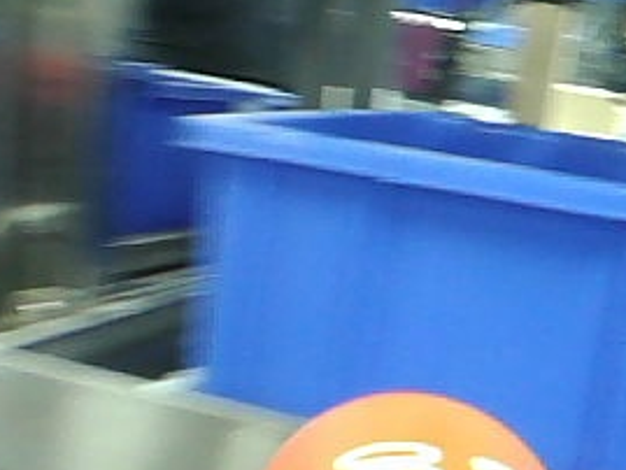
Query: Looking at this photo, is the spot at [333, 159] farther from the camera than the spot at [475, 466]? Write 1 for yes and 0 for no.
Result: 1
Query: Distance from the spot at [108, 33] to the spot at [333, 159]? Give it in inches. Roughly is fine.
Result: 9 inches
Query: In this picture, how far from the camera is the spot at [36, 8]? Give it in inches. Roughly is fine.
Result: 28 inches
